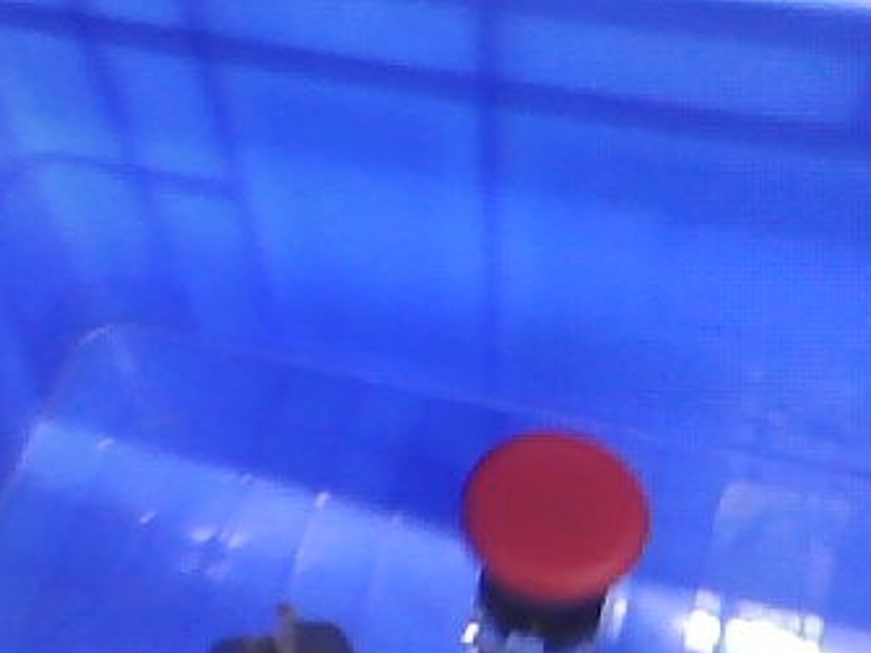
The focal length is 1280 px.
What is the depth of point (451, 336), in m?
0.342
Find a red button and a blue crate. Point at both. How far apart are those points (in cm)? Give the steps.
Red button: at (555, 511), depth: about 26.8 cm
Blue crate: at (68, 284), depth: about 37.9 cm
Offset across the image: about 13.0 cm
Depth offset = 37.9 - 26.8 = 11.1 cm
Total distance = sqrt(offset across the image^2 + depth offset^2) = sqrt(13.0^2 + 11.1^2) = 17.1 cm
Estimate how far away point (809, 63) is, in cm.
23.1
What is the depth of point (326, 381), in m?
0.379
